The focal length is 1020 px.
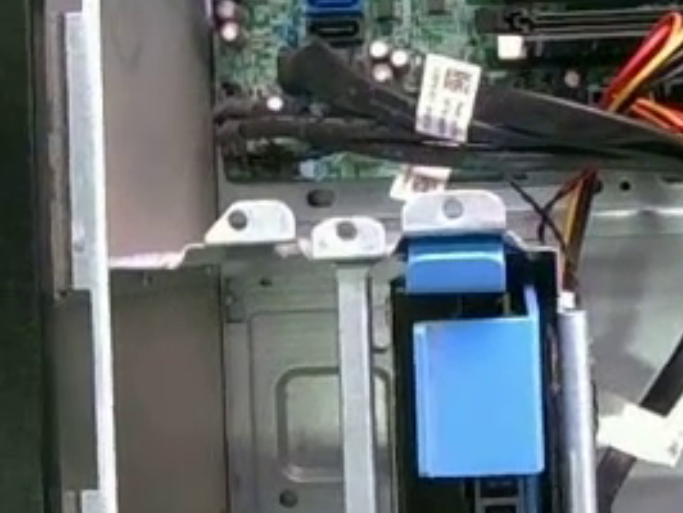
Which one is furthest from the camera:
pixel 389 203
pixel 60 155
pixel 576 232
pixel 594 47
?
pixel 389 203

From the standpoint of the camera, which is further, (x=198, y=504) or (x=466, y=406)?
(x=198, y=504)

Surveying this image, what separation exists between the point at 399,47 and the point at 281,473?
138mm

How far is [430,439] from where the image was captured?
0.170 m

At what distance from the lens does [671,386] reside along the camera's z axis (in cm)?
26.7

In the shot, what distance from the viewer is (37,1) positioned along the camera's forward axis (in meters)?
0.164

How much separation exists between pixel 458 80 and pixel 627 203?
104 millimetres

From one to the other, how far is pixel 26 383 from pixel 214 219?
0.521 ft

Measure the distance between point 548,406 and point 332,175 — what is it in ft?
0.509

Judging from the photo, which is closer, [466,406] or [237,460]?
[466,406]

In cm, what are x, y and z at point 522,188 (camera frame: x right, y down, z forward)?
(4.9, -1.8, 27.1)

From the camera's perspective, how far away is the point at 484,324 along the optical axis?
0.554 ft

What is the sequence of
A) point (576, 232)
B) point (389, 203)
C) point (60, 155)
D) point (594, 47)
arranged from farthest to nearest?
point (389, 203) > point (594, 47) > point (576, 232) > point (60, 155)

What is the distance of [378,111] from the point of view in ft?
0.815

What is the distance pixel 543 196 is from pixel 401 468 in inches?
4.50

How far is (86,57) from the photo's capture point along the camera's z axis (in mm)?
167

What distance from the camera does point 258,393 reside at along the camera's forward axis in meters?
0.329

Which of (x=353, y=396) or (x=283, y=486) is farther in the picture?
(x=283, y=486)

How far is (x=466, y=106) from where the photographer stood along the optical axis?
0.234 meters

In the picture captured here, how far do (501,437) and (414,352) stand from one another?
20 mm

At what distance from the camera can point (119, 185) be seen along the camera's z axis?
240 mm

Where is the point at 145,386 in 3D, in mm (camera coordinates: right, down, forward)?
(-46, 31, 252)

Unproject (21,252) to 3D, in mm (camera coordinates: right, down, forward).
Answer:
(-48, -1, 163)
